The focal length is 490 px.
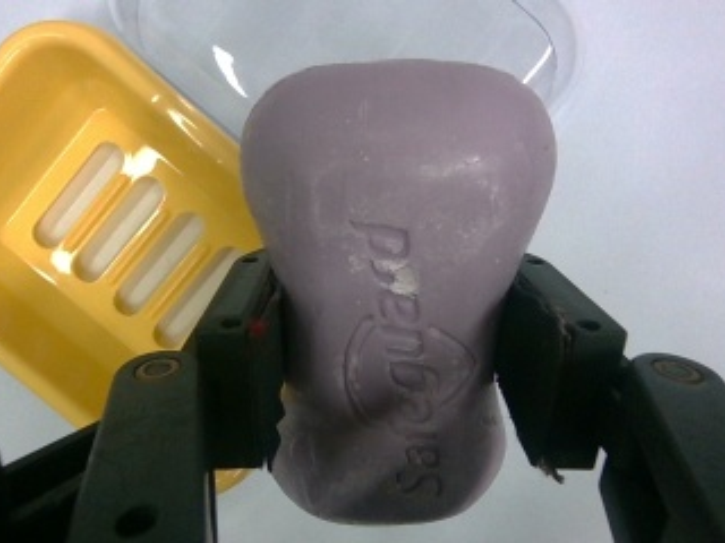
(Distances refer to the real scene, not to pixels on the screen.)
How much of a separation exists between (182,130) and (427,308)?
3.85 inches

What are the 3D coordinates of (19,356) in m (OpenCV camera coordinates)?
(-0.100, 0.025, 0.138)

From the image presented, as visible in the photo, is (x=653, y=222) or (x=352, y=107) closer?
(x=352, y=107)

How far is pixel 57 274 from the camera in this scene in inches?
6.32

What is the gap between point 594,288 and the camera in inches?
7.12

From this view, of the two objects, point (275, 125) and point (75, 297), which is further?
point (75, 297)

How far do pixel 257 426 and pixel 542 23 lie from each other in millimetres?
165

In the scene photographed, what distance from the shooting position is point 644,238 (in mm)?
179

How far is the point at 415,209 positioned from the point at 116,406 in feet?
0.15

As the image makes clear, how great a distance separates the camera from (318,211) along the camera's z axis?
6.9 cm

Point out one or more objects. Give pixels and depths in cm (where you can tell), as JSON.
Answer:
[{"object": "yellow slotted soap dish", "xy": [32, 227], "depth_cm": 15.8}, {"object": "clear plastic lid", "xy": [202, 46]}]

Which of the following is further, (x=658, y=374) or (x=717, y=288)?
(x=717, y=288)

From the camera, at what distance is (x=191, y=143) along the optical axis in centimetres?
13.8

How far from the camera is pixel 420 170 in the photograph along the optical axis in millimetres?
67

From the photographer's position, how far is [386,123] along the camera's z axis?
0.07 m

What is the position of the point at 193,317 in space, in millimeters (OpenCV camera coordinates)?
(-58, 16, 166)

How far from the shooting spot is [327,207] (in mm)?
69
